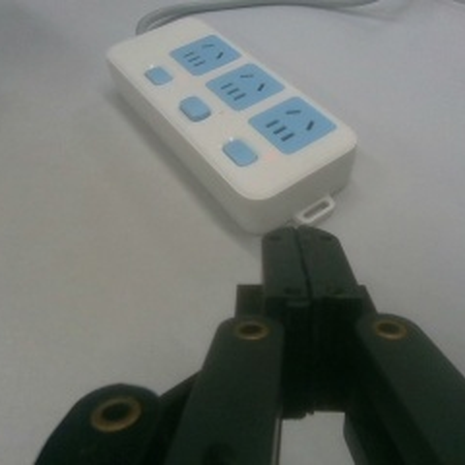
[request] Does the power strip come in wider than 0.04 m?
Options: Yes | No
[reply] Yes
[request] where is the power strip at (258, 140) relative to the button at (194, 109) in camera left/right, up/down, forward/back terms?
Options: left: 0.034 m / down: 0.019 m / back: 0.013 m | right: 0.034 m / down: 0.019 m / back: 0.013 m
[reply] right: 0.034 m / down: 0.019 m / back: 0.013 m
